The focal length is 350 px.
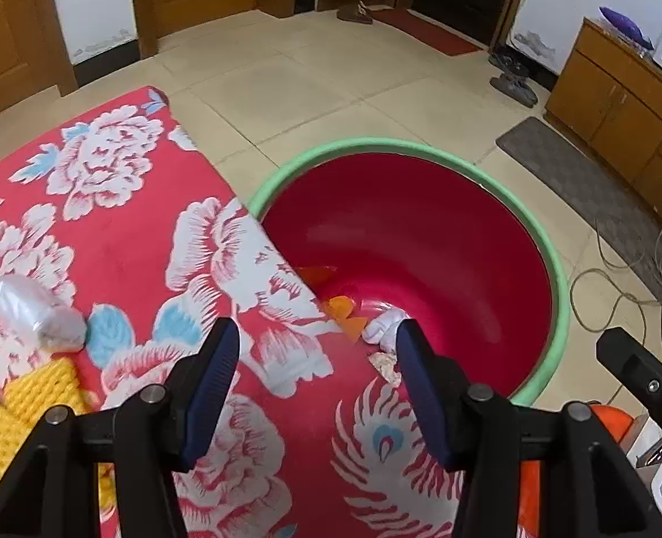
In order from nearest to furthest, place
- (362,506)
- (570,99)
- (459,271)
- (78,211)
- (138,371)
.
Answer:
(362,506) → (138,371) → (78,211) → (459,271) → (570,99)

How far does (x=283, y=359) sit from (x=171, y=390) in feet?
0.310

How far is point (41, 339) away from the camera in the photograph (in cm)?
12.5

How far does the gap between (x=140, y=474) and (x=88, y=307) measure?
15.7 cm

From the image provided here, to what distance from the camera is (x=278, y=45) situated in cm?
146.3

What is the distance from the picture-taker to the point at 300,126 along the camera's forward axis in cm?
111.9

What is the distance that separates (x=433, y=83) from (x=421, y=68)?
15.1 centimetres

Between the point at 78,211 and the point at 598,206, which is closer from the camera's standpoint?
the point at 78,211

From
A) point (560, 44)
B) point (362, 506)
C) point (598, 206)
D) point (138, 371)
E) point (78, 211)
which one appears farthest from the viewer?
point (560, 44)

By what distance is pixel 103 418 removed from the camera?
0.069 m

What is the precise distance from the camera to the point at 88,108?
1.100 m

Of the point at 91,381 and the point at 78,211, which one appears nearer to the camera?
the point at 91,381

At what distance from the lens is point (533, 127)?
1.329 meters

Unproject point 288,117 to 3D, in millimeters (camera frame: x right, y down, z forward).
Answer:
(-148, -529, 1140)

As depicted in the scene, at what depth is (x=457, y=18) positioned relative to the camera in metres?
1.919

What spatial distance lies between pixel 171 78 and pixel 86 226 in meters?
1.411

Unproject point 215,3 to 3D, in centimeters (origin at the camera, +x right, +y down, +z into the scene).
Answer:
(-67.8, -154.2, 154.3)

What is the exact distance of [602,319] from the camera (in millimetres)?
841

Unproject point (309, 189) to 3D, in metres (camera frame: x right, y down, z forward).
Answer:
(-0.018, -0.064, 0.278)

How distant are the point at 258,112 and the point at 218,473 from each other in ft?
3.998

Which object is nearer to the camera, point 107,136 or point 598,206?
point 107,136

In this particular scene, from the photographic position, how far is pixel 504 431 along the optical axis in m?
0.065

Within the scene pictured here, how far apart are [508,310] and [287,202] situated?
21.2 cm
